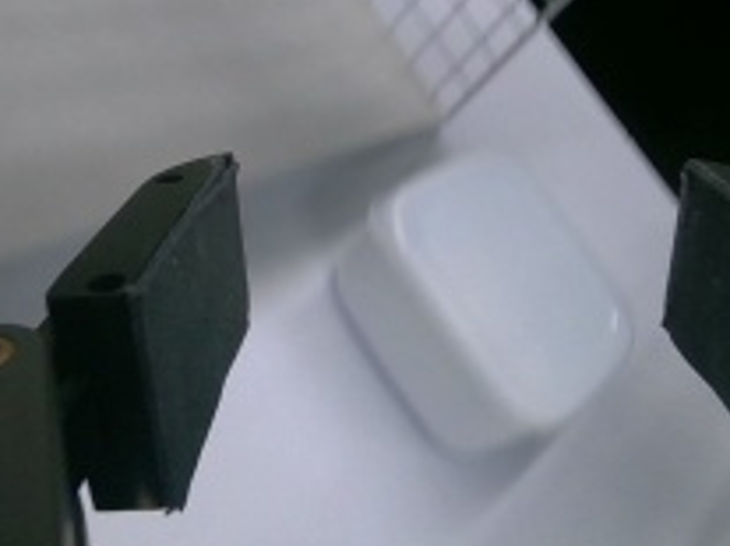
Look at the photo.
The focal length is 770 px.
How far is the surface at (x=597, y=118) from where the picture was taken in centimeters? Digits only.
59.5
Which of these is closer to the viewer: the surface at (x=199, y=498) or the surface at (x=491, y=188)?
surface at (x=199, y=498)
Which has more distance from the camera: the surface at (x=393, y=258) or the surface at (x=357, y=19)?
surface at (x=357, y=19)
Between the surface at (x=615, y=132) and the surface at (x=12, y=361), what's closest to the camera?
surface at (x=12, y=361)
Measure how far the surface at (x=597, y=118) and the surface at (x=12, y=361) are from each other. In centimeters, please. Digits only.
58.1
